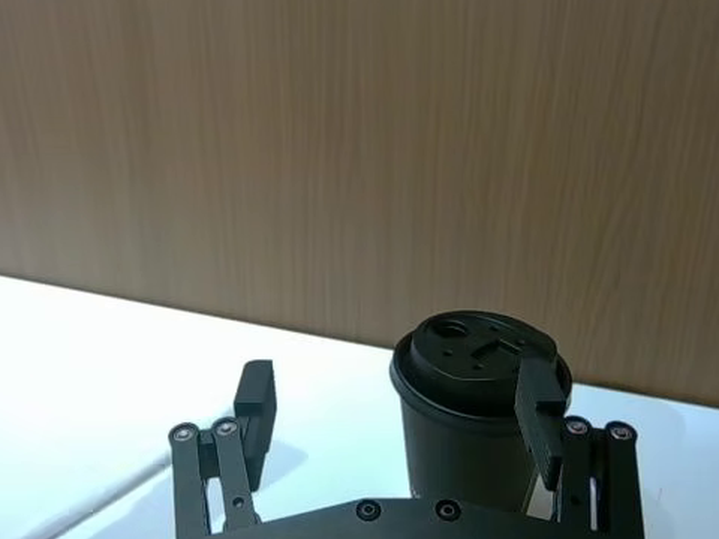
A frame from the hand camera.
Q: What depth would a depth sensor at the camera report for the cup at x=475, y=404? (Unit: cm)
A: 27 centimetres
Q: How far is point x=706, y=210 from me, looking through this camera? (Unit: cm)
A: 38 centimetres
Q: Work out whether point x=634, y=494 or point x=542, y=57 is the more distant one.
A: point x=542, y=57
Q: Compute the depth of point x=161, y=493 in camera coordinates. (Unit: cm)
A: 35 centimetres
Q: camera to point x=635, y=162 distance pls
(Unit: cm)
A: 38 centimetres
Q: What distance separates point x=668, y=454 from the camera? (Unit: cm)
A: 39 centimetres
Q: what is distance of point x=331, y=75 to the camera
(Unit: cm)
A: 42 centimetres
